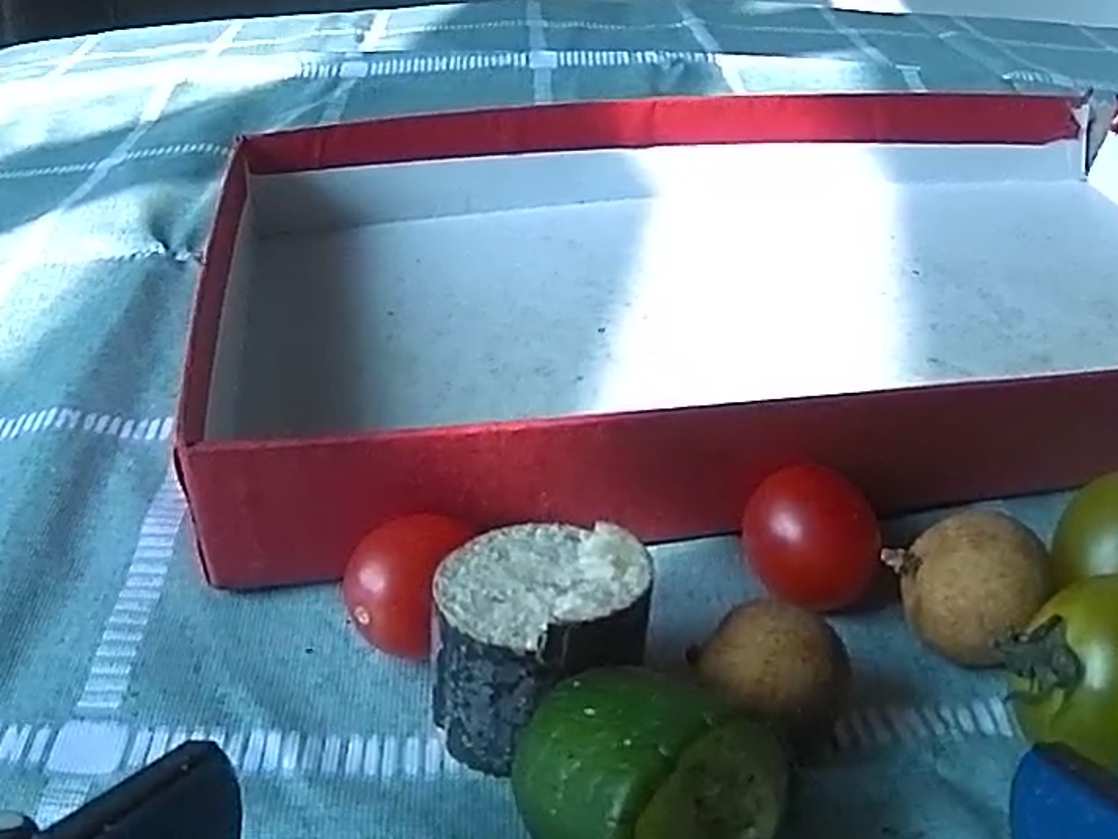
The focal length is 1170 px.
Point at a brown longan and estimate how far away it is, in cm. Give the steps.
Location: (774, 660)
Opposite edges: (717, 624), (842, 703)
Size in pixels = sqrt((842 - 717)^2 + (703 - 624)^2) = 148 px
Physical size ≈ 2.4 cm
Distance from the camera = focal length * physical size / size in pixels = 1170 * 2.4 / 148 = 19.0 cm
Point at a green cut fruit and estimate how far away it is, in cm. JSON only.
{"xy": [653, 817], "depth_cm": 14.5}
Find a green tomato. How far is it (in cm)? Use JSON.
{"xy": [1109, 676], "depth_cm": 17.1}
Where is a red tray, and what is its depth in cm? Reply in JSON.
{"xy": [825, 442], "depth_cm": 22.6}
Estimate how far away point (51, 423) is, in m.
0.267
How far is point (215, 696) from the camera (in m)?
0.195
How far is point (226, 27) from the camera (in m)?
0.632
